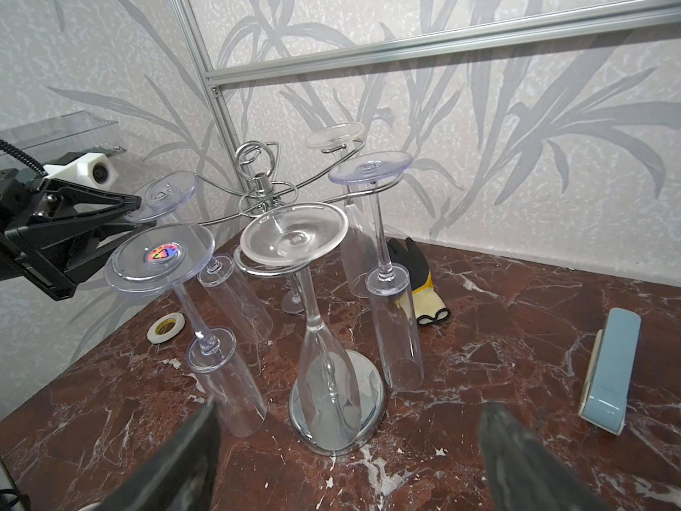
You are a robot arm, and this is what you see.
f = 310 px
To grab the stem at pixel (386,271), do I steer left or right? right
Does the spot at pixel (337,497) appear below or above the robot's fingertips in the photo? below
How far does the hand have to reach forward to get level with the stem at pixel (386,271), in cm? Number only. 19.9
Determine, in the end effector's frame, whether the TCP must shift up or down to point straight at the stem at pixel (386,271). down
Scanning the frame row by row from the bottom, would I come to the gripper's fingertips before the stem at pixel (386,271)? yes
